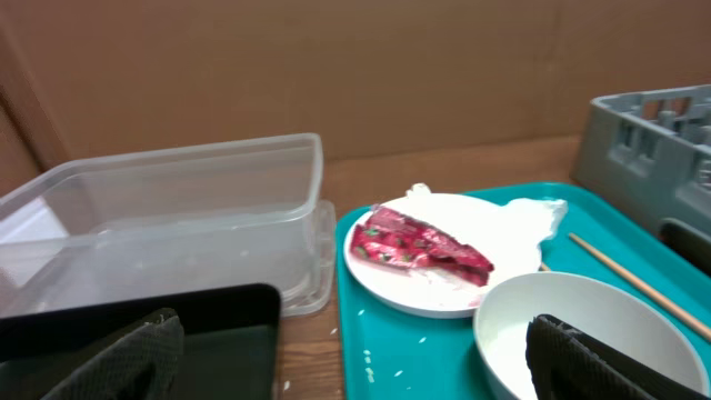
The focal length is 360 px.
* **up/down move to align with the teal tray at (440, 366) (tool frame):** down 15.2 centimetres
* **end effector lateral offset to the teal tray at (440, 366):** right 6.2 centimetres
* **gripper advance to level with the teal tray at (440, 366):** 11.3 centimetres
